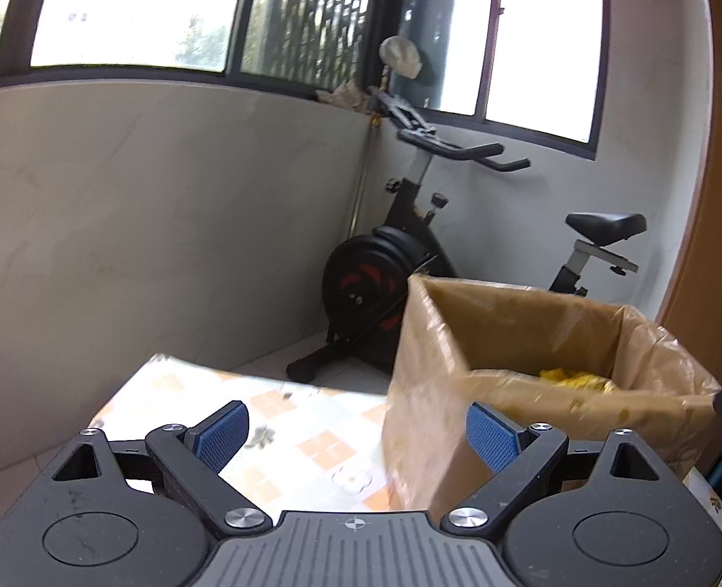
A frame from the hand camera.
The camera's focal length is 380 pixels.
How far does the camera sit from the point at (169, 448) (millimeters)? Return JSON. Answer: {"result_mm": 79}
Has the point at (266, 351) got more than 800 millimetres of space between it and the camera? Return JSON. Answer: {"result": true}
Which is the closer of the two, the point at (141, 126) or the point at (516, 213)? Return JSON. Answer: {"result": "point at (141, 126)"}
From the camera, how far is the point at (515, 61) (millimeters)? Return JSON. Answer: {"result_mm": 1267}
